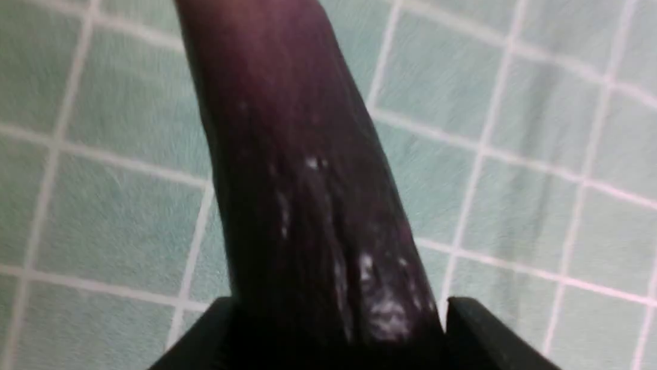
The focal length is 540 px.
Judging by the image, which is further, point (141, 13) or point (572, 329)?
point (572, 329)

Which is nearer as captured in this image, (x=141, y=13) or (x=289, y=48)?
(x=289, y=48)

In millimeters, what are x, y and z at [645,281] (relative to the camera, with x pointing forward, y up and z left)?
(229, -40, -133)

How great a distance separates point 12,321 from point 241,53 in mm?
127

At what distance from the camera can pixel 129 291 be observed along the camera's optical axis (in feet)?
0.582

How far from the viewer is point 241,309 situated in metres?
0.102

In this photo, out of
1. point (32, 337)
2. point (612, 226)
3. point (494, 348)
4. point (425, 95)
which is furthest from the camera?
point (612, 226)

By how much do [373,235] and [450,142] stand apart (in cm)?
11.7

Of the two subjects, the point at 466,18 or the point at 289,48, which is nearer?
the point at 289,48

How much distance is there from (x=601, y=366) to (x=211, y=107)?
0.203 metres

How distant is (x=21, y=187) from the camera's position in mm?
167

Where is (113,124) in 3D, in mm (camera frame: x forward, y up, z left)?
(174, 19, 68)

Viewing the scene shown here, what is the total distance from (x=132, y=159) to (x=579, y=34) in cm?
17.5

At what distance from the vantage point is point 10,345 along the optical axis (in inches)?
6.61

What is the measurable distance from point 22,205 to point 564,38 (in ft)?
0.666

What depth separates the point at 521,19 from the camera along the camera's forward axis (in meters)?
0.211

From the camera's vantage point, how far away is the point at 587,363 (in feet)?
0.729

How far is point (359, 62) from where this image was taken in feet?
0.638

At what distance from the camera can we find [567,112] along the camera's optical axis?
8.57 inches

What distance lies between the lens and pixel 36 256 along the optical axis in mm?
169

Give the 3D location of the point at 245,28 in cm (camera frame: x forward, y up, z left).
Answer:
(9.7, 2.8, 1.5)

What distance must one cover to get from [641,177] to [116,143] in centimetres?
20.4

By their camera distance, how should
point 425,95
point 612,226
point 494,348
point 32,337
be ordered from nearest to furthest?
point 494,348, point 32,337, point 425,95, point 612,226
